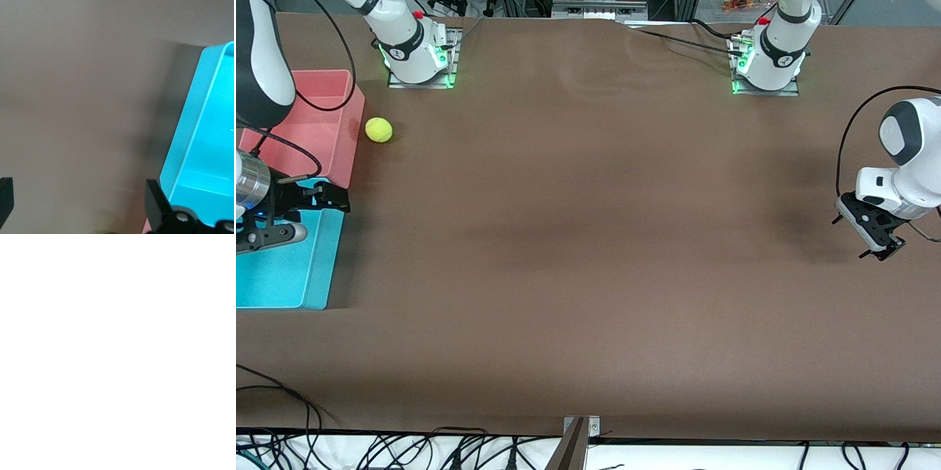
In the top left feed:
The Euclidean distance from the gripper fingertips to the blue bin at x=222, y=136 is 414 millimeters.
